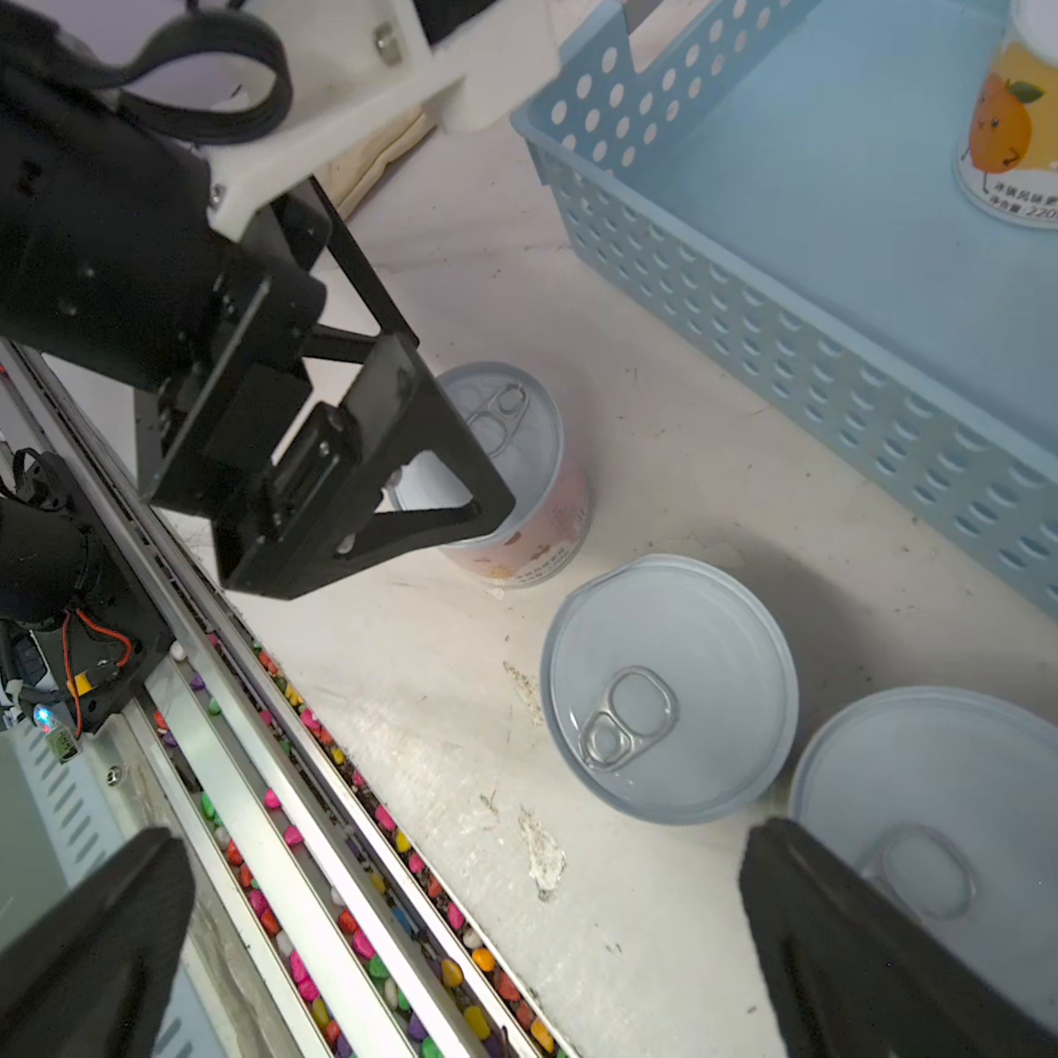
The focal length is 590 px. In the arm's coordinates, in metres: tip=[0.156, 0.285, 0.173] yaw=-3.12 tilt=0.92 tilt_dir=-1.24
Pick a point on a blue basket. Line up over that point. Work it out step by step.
Blue basket: pixel (1025, 372)
Going straight down, the gripper lands at: (614, 814)
Gap right in the picture ≈ 0.167 m
Gap up in the picture ≈ 0.143 m
Picture right, in the arm's axes = (cos(yaw), sin(yaw)) = (cos(-3.12), sin(-3.12)) = (-1.000, -0.022)
Picture up, in the arm's axes = (-sin(yaw), cos(yaw)) = (0.022, -1.000)
Move = gap right × picture right + gap up × picture up = 0.167 × (-1.000, -0.022) + 0.143 × (0.022, -1.000) = (-0.164, -0.147) m
Target = tip + move = (0.156, 0.285) + (-0.164, -0.147) = (-0.008, 0.138) m
Length of the move = √((-0.164)² + (-0.147)²) = 0.220 m
Already lined up (within 0.02 m)? 0.220 ≥ 0.02, so no
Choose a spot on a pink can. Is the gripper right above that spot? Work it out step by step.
Pink can: pixel (508, 409)
Going straight down, the gripper lands at: (614, 814)
Gap right in the picture ≈ -0.018 m
Gap up in the picture ≈ 0.137 m
Picture right, in the arm's axes = (cos(yaw), sin(yaw)) = (cos(-3.12), sin(-3.12)) = (-1.000, -0.022)
Picture up, in the arm's axes = (-sin(yaw), cos(yaw)) = (0.022, -1.000)
Move = gap right × picture right + gap up × picture up = -0.018 × (-1.000, -0.022) + 0.137 × (0.022, -1.000) = (0.021, -0.137) m
Target = tip + move = (0.156, 0.285) + (0.021, -0.137) = (0.177, 0.148) m
Length of the move = √(0.021² + (-0.137)²) = 0.139 m
Lined up (within 0.02 m)? 0.139 ≥ 0.02, so no
